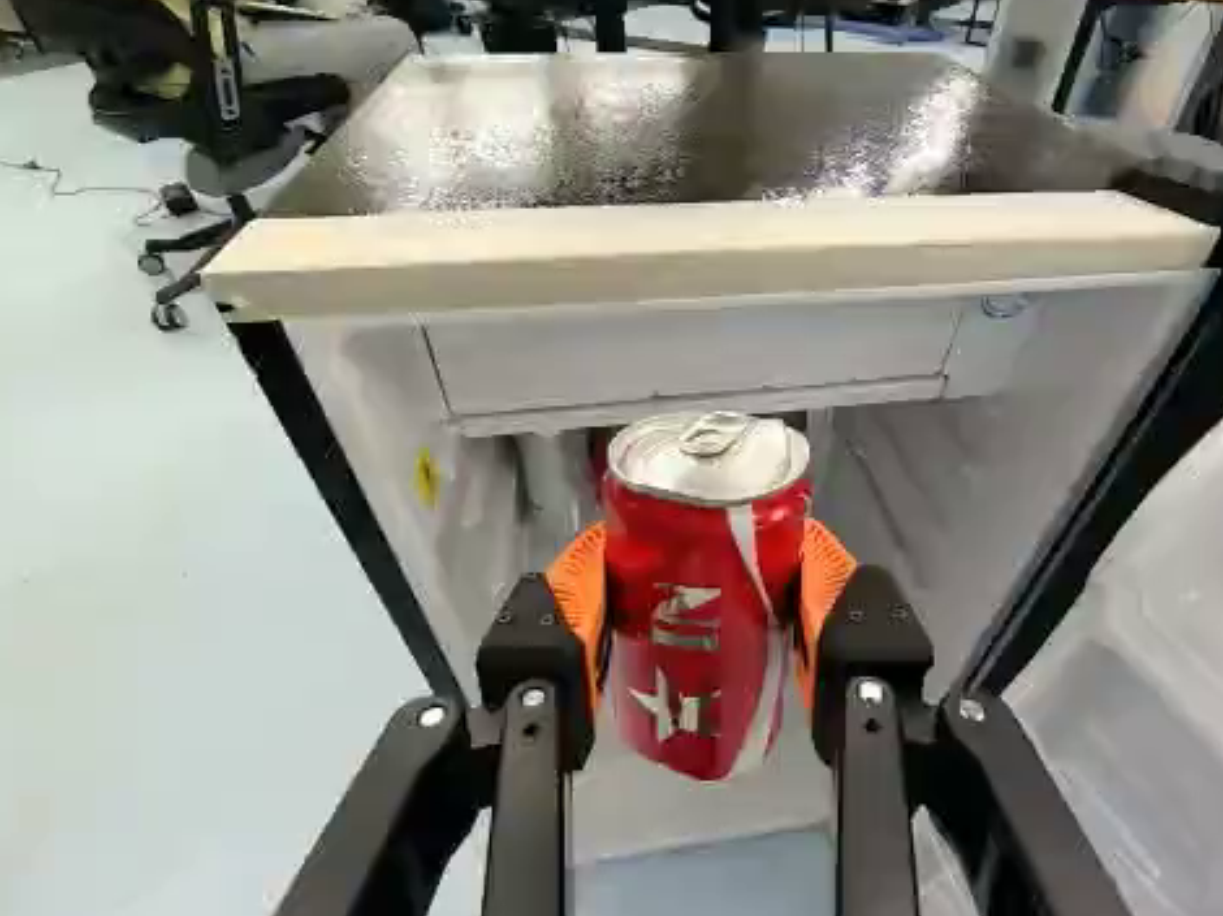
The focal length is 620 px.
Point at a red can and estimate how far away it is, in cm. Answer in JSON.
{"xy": [706, 493], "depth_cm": 15.1}
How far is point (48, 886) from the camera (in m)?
0.719
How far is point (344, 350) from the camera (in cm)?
25.8
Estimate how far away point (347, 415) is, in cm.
27.0
